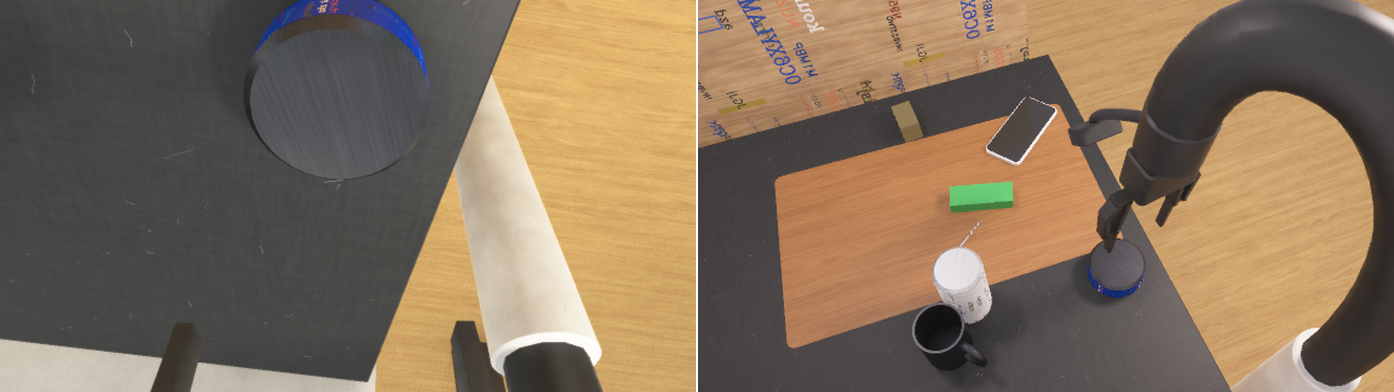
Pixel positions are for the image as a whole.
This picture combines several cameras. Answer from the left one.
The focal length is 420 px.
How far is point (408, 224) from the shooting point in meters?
0.286

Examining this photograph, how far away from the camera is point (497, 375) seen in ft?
6.970

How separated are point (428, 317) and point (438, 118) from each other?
6.654 ft

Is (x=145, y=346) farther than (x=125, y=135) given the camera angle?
Yes

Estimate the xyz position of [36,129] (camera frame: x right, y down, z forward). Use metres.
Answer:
(-0.185, -0.039, 0.250)

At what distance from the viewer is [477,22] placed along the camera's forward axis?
192 millimetres

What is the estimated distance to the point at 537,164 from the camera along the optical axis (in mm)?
1425

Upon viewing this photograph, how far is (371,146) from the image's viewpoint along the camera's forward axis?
20.0cm

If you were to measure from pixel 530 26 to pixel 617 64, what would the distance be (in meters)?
0.286

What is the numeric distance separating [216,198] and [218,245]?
5.1cm

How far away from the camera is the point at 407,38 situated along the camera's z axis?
17.7cm

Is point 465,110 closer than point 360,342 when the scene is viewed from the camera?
Yes

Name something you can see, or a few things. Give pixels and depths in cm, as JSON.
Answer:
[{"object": "can", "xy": [338, 88], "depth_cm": 18.1}]

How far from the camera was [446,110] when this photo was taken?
225mm

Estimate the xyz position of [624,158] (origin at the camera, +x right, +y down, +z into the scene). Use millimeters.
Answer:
(913, -124, 1386)

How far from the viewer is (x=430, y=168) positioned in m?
0.253

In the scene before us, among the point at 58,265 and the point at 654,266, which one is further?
the point at 654,266

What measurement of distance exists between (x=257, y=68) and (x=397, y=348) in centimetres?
237.2
